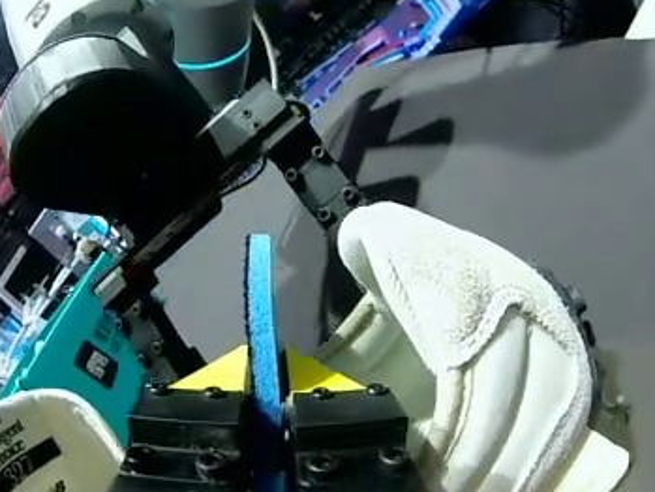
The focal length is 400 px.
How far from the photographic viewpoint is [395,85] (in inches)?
22.65

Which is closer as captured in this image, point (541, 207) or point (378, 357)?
point (378, 357)

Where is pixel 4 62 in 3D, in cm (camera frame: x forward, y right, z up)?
(402.2, -482.3, 265.8)

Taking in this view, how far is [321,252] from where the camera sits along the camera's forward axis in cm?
38.5

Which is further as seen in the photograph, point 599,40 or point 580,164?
point 599,40

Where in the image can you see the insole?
[258, 292]

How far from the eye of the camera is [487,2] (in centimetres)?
261.2

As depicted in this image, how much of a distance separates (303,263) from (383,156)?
5.86 inches

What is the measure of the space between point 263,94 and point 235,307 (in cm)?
33.1

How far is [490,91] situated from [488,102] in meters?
0.021

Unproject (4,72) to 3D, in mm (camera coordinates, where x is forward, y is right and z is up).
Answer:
(4078, -4830, 2518)

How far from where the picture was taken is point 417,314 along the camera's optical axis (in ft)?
0.288

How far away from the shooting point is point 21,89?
0.316 ft

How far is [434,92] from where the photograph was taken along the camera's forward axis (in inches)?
17.53

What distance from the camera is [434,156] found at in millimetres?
351

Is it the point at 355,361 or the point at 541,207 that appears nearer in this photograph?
the point at 355,361

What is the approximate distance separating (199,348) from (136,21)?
358 mm

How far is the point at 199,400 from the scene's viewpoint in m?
0.084
